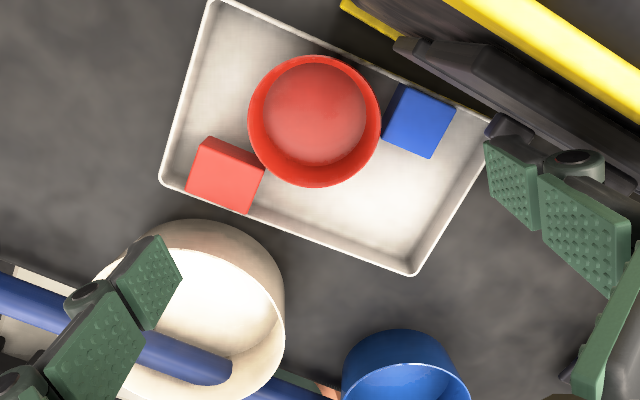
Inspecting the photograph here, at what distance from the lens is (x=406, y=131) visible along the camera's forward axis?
0.921 ft

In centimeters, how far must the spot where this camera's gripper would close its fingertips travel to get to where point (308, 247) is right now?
18.8

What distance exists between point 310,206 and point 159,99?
0.14m

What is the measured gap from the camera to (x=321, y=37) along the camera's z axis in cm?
28.6

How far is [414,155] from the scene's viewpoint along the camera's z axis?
318 millimetres

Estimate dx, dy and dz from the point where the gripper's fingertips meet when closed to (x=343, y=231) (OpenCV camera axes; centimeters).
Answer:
(1.9, 2.1, 17.4)

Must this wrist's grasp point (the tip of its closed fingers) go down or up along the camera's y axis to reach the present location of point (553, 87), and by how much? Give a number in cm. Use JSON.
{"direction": "up", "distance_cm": 3.9}

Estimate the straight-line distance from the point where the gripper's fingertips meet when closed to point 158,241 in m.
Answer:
0.07

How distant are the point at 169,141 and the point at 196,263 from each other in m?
0.12

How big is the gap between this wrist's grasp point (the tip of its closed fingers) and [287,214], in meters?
0.17

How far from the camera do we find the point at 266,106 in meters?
0.29

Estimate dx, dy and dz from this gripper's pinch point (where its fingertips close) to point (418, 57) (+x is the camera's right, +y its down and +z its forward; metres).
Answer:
(0.046, -0.073, 0.019)

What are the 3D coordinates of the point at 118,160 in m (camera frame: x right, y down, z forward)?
(-0.162, -0.032, 0.322)

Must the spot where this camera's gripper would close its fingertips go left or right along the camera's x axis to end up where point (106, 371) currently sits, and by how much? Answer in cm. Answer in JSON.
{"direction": "left", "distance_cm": 6.6}

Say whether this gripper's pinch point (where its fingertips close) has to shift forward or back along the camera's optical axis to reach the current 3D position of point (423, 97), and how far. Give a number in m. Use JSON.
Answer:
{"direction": "forward", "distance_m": 0.101}

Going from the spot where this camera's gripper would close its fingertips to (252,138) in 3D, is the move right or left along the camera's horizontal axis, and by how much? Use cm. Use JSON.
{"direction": "left", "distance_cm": 4.7}

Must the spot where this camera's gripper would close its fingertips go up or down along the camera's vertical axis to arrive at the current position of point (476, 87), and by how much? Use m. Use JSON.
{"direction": "up", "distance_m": 0.050}

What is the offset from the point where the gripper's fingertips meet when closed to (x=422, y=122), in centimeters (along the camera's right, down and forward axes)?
(7.0, -6.0, 10.8)

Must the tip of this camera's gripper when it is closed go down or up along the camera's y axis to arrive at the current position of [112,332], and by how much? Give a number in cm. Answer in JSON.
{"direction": "down", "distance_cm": 3.7}

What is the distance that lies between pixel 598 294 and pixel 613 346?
382mm
